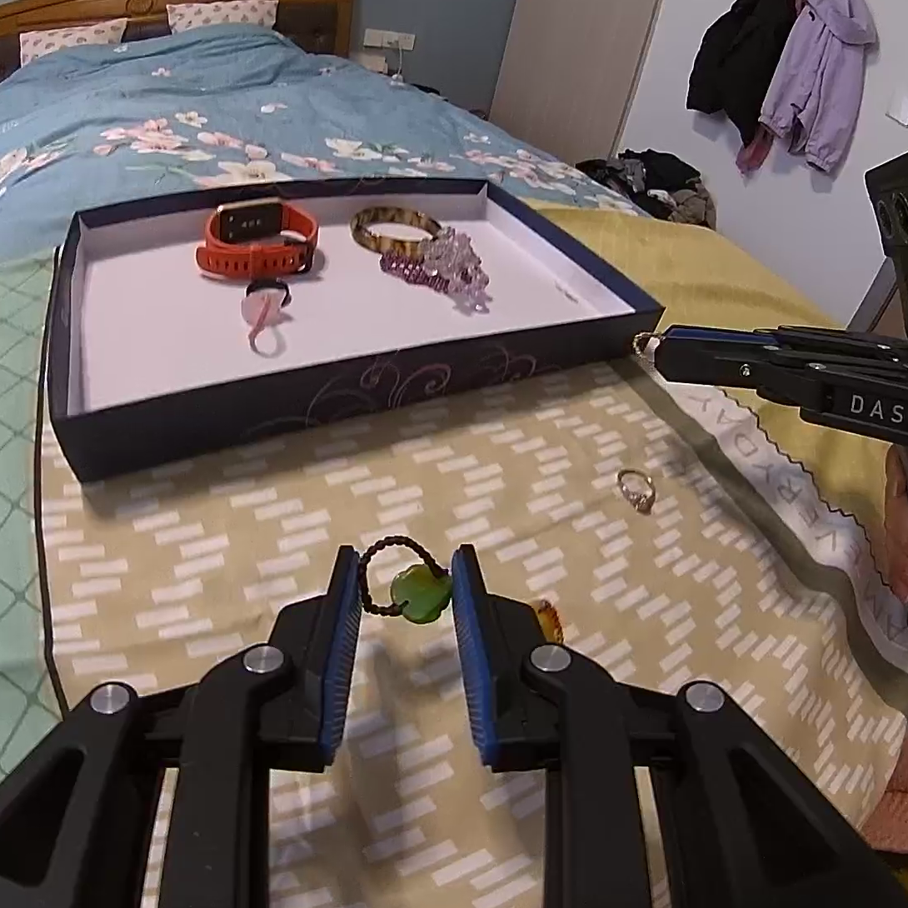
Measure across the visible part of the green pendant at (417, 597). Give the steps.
Physical size ≈ 1.4 cm
Edges: (406, 619), (431, 571)
Apparent size = √((431 - 406)² + (619 - 571)²) = 54 px
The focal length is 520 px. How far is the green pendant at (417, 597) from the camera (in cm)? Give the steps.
Distance = focal length · physical size / apparent size = 520 · 1.4 / 54 = 13.5 cm
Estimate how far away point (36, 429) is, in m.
0.168
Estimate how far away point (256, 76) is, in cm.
128.6
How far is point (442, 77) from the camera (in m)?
2.152
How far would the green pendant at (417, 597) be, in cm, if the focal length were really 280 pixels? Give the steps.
Distance = focal length · physical size / apparent size = 280 · 1.4 / 54 = 7.3 cm
